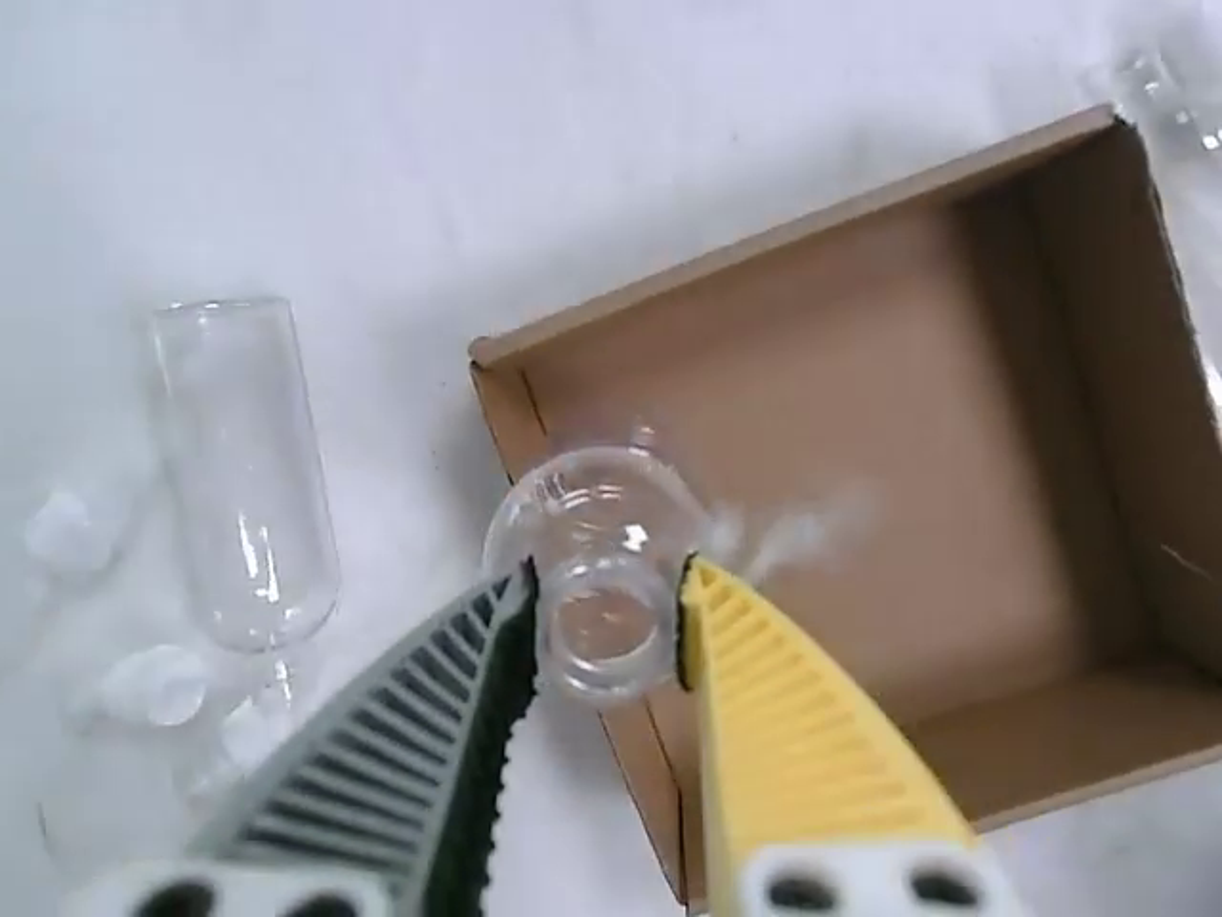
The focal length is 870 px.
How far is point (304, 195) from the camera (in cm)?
23.1
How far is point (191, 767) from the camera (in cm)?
27.0
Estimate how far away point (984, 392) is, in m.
0.23
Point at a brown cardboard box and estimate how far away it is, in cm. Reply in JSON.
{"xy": [961, 339], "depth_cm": 22.6}
